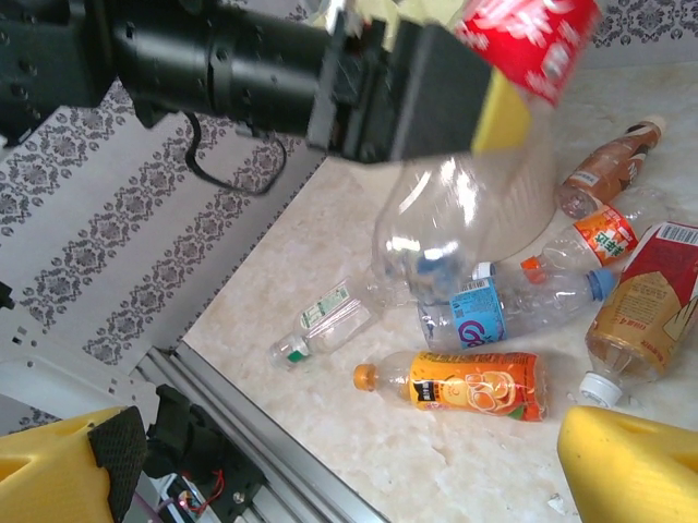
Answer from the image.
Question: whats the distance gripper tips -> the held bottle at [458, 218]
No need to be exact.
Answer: roughly 165 mm

